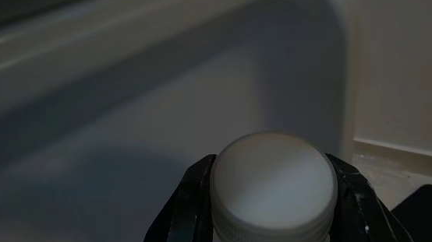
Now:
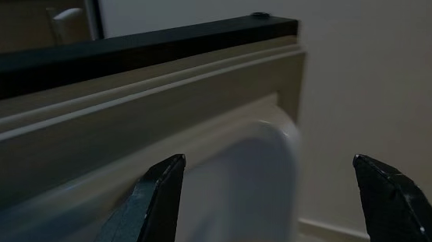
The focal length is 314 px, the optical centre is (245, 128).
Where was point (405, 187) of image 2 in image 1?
on the gripper
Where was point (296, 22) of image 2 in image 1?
out of view
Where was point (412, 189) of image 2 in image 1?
on the gripper
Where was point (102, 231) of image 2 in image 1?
on the gripper
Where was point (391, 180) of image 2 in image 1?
on the gripper
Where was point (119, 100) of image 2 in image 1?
out of view
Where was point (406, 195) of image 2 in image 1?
on the gripper
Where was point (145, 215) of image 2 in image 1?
on the gripper
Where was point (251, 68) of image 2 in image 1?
out of view
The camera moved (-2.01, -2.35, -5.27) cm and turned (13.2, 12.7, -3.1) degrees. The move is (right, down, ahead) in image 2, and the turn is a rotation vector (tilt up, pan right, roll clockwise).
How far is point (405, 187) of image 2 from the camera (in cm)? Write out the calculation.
In image 1: it moves with the camera, so can't triangulate
Estimated depth ≈ 8.4 cm
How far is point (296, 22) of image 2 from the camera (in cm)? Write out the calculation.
In image 1: out of view, so can't triangulate
Estimated depth ≈ 24.1 cm
